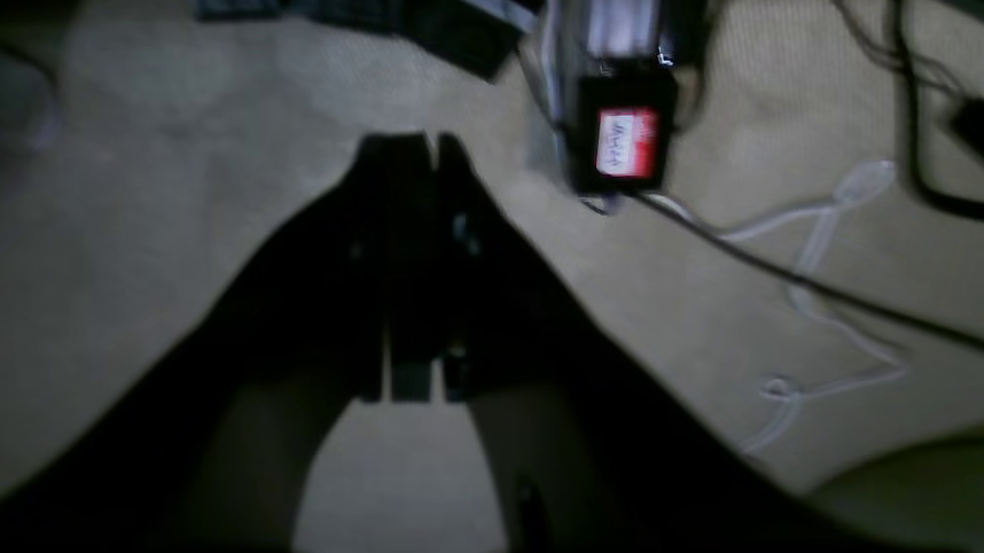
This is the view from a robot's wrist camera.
**will need to grip the red-and-white label at (x=626, y=145), how wide is it
(in cm)**
6.2 centimeters

**How far is the red-and-white label at (x=626, y=145) from where the picture was taken, in cm?**
65.6 centimeters

